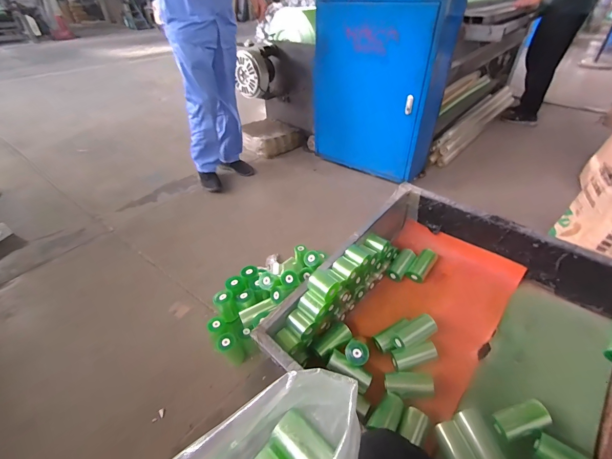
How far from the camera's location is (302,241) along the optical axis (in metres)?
1.519

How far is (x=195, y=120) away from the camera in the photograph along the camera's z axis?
1.567m

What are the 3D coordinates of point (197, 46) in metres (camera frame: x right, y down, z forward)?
(-0.503, -0.848, 1.396)

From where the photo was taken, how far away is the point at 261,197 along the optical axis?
5.690 ft

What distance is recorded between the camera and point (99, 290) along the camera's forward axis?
1.102m

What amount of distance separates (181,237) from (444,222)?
1.129 meters

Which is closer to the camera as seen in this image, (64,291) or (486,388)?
(486,388)

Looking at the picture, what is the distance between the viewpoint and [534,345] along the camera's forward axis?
2.826 feet

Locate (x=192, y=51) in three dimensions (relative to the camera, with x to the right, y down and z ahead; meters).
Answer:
(-0.531, -0.831, 1.406)

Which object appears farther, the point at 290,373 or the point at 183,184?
the point at 183,184

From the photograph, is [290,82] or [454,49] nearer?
[454,49]

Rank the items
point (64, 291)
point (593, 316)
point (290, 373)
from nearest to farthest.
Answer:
point (290, 373) → point (593, 316) → point (64, 291)

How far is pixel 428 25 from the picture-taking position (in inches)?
47.68

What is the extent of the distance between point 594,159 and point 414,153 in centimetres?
98.6

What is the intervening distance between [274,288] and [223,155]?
1.161 m

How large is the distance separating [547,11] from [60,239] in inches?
123.34

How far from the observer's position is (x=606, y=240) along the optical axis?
2.736 feet

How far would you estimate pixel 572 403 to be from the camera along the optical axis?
0.764 m

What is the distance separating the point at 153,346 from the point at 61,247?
2.480 ft

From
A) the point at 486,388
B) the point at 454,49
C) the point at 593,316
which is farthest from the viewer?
the point at 454,49

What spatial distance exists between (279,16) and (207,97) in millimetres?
1076

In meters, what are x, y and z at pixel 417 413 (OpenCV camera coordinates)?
(0.276, 0.458, 0.748)

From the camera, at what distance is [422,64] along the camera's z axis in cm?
130.5
